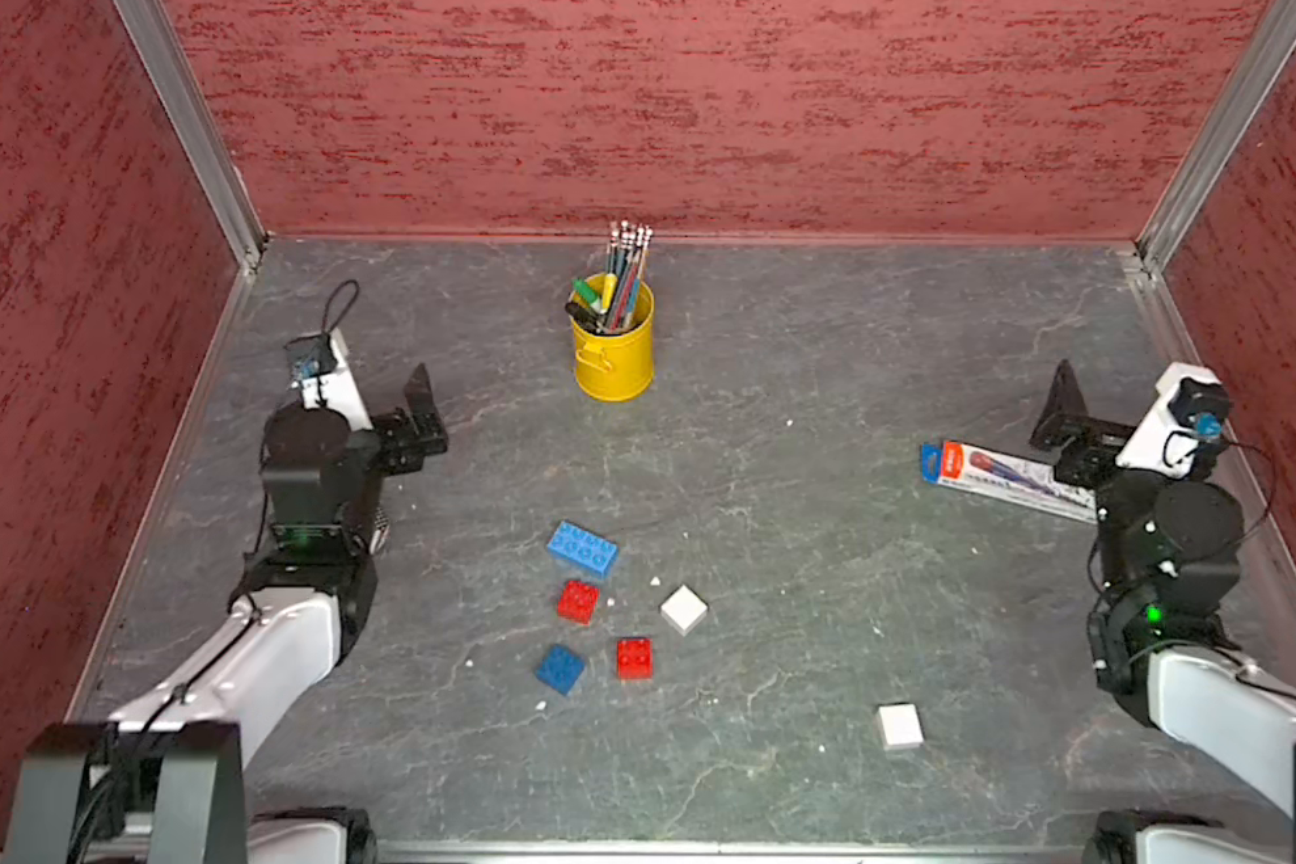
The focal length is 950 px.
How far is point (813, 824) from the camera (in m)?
0.803
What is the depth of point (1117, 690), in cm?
68.1
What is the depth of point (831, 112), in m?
1.098
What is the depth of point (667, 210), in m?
1.226
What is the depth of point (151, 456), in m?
1.051
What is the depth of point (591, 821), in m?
0.803
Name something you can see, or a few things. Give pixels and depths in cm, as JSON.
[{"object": "pens bundle in cup", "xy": [606, 304], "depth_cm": 101.8}]
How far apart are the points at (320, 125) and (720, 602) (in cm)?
71.6
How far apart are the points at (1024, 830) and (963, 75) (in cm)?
75.7
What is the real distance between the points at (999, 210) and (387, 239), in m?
0.799
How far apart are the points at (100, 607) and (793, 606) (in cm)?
69.5
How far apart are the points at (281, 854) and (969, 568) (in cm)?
66.2
